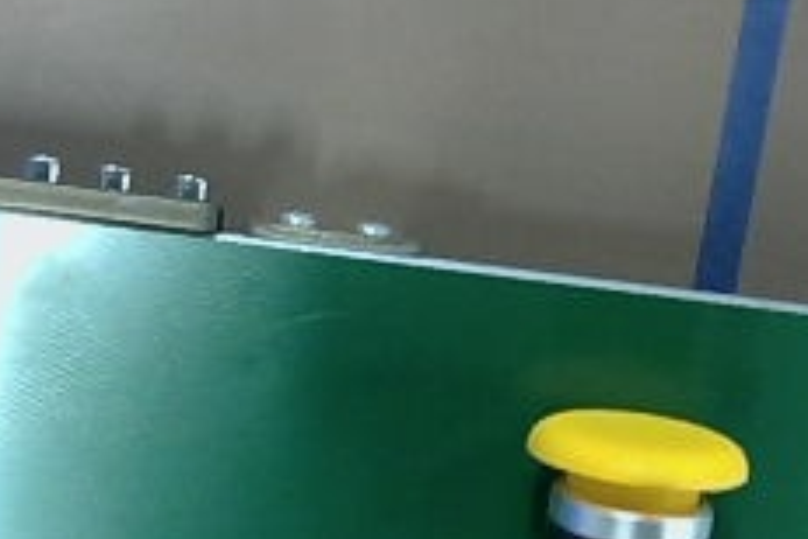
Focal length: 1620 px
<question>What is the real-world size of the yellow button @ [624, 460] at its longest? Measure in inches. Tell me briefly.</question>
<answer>A ruler laid along the yellow button @ [624, 460] would read about 1.5 inches.</answer>
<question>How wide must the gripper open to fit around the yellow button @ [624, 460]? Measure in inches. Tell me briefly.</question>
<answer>The width across the yellow button @ [624, 460] works out to 0.8 inches.</answer>
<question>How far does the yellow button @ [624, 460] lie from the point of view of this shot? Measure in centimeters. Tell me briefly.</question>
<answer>The yellow button @ [624, 460] appears at a camera distance of 29.8 centimeters.</answer>
